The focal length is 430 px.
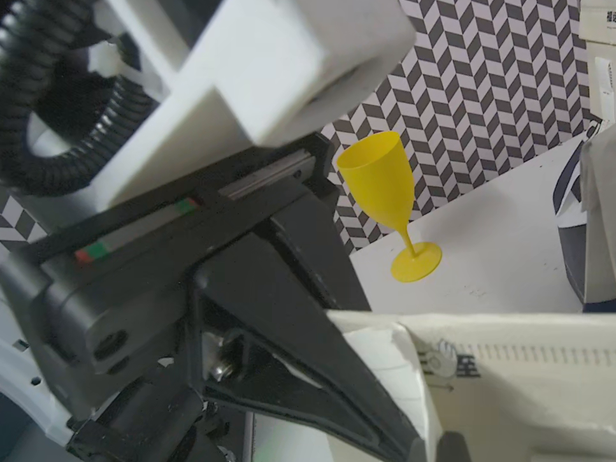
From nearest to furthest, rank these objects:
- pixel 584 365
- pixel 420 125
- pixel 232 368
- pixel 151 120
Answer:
pixel 584 365 < pixel 151 120 < pixel 232 368 < pixel 420 125

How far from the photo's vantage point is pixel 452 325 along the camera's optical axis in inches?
3.75

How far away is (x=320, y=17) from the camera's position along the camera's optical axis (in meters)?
0.07

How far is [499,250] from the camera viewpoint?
501 mm

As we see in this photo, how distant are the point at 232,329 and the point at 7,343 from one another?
0.29m

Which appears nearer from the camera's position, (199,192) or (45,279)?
(45,279)

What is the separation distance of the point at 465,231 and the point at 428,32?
263mm

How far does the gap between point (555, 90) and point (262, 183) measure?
0.65m

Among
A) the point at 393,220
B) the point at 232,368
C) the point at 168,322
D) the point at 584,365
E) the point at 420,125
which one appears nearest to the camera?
the point at 584,365

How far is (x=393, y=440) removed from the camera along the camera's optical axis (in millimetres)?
122

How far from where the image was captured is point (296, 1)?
0.07 meters

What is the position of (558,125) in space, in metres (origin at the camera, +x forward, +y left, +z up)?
(0.636, -0.416, 0.163)

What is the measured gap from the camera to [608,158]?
134 mm

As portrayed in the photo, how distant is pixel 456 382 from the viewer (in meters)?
0.10

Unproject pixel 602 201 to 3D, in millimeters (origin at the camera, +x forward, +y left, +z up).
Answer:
(140, -109, 10)

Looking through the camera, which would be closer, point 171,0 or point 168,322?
point 171,0

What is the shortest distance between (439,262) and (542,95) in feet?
1.05

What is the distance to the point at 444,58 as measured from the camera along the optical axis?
57.6cm

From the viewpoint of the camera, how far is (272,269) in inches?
5.20

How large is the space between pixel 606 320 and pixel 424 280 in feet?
1.52

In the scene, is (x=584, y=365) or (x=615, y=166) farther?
(x=615, y=166)

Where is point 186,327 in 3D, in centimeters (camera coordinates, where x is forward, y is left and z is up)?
(14.3, 3.5, -2.7)

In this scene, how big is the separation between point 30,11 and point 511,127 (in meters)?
0.67
